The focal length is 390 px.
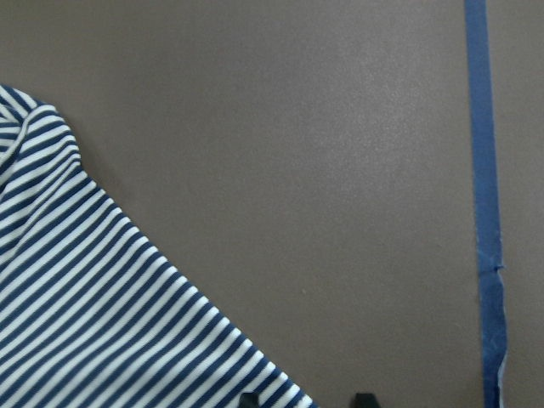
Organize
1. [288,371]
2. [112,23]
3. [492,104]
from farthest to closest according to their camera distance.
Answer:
[112,23] → [492,104] → [288,371]

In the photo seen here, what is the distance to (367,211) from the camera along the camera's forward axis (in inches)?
6.71

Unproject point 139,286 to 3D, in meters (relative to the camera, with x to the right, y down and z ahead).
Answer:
(-0.056, 0.035, 0.165)

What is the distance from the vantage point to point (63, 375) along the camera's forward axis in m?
0.154

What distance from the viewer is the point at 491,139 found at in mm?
175

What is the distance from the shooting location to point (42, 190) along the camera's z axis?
0.172m

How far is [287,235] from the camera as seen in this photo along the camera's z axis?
0.170m

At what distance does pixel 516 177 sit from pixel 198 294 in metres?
0.145

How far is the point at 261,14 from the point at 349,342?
0.159m

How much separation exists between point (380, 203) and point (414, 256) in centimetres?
2.6

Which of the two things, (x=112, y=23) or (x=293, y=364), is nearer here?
(x=293, y=364)

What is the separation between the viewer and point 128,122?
0.613 ft

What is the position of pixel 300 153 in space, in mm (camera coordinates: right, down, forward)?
(12, -22, 178)

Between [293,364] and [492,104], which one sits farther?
[492,104]

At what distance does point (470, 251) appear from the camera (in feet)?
0.537

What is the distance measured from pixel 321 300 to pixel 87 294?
99 mm

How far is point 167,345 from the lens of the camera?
0.158 metres

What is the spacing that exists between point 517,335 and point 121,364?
0.515 feet

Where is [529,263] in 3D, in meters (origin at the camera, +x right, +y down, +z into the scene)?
(0.105, 0.025, 0.161)

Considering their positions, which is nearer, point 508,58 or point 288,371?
point 288,371

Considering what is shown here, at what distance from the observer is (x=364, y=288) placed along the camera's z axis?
0.163 metres

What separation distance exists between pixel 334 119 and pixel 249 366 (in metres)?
0.113

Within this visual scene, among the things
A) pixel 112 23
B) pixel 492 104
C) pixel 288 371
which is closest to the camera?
pixel 288 371
